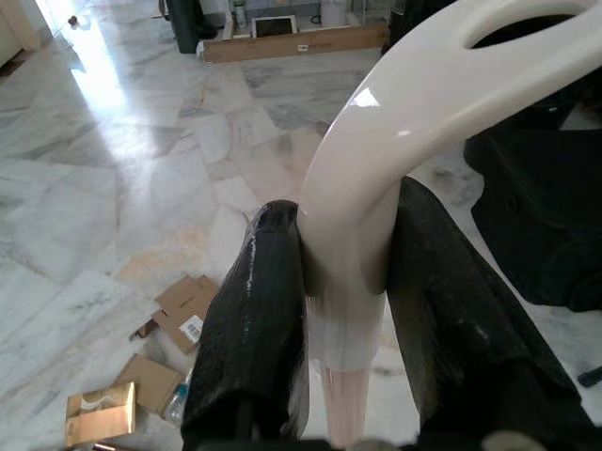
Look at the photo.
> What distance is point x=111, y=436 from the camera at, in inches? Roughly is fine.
I'd say 27 in.
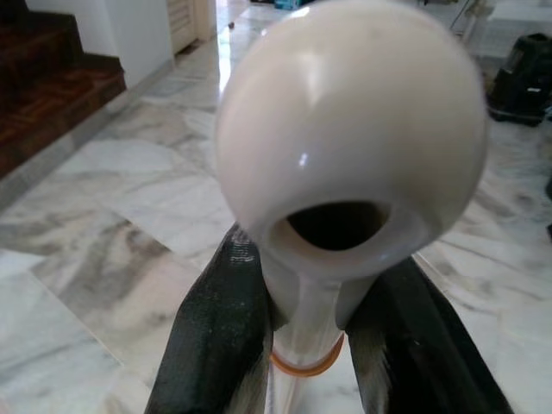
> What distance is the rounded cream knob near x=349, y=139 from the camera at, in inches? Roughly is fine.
I'd say 2 in.
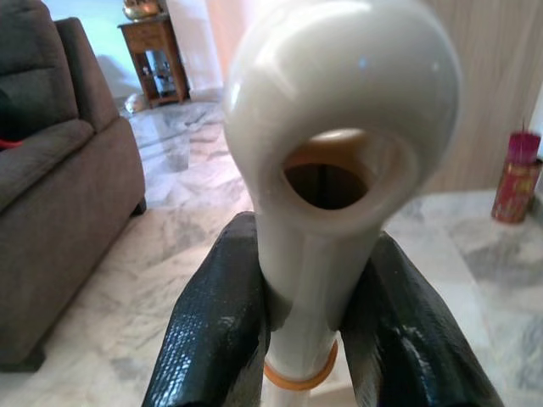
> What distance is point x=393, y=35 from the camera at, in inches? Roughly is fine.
I'd say 2 in.
